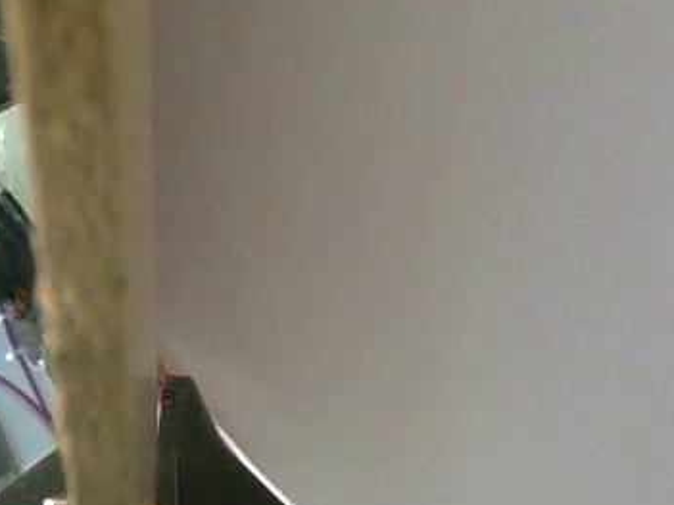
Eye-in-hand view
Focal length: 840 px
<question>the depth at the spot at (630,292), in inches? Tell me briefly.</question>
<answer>That's 8.3 in.</answer>
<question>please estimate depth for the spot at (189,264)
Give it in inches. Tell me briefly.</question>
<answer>Close to 15.0 in.</answer>
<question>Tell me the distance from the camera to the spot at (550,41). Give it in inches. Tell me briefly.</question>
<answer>Somewhere near 8.1 in.</answer>
